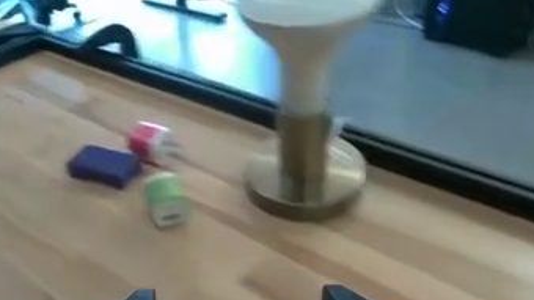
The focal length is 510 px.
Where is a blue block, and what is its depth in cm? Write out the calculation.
Position in the image: (101, 165)
Edges: (72, 158), (138, 175)
Apparent size = √((138 - 72)² + (175 - 158)²) = 68 px
True size ≈ 6.6 cm
Depth = focal length × true size / apparent size = 510 × 6.6 / 68 = 49.5 cm
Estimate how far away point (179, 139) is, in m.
0.52
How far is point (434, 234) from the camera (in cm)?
38.1
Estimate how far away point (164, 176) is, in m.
0.42
